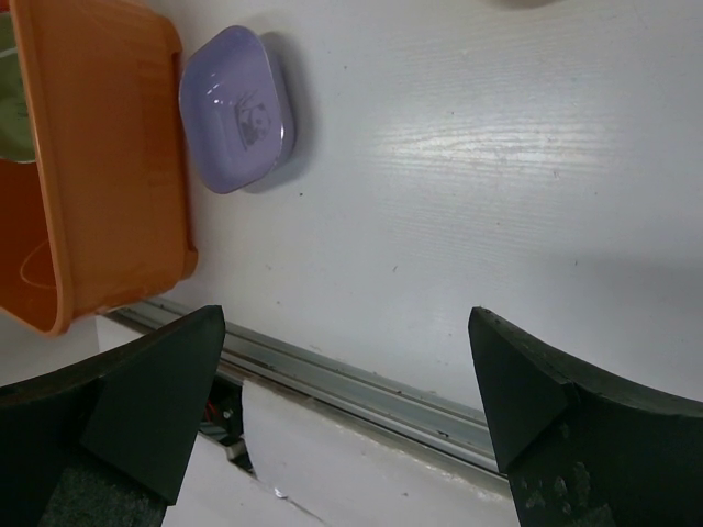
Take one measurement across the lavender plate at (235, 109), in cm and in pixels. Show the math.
Real span ≈ 14.1 cm
Edge pixels: (216, 36), (253, 181)
Span in pixels = √((253 - 216)² + (181 - 36)²) = 150 px
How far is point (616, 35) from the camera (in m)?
0.256
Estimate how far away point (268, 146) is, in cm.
44.1
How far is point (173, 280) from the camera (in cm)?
53.8
